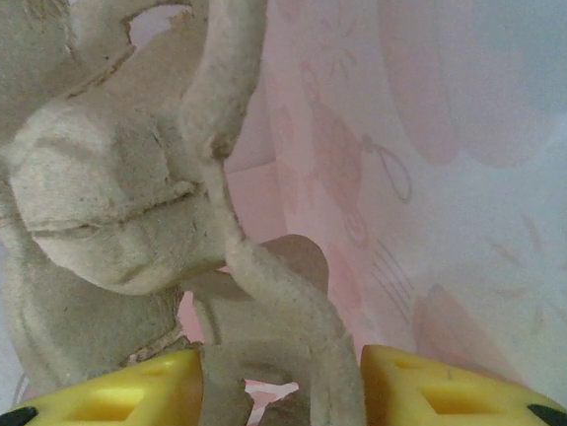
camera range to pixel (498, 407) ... 63 mm
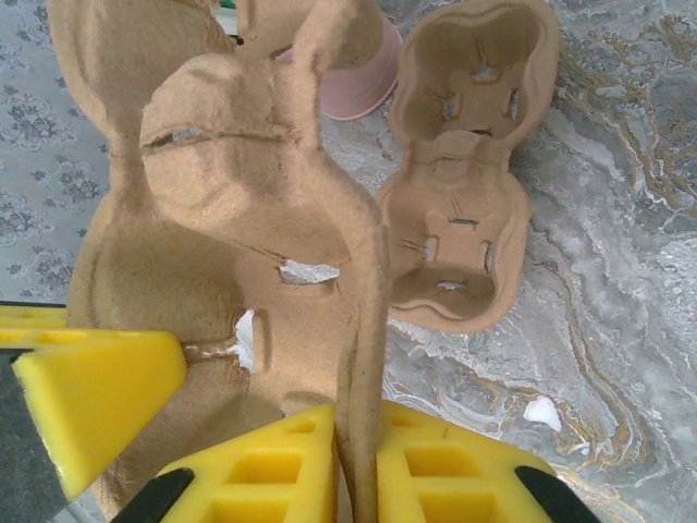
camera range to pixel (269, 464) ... 72 mm
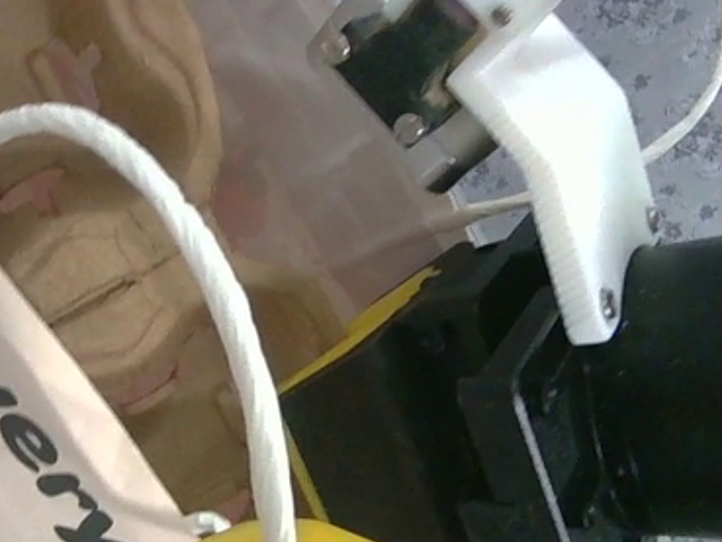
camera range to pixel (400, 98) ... 134 mm
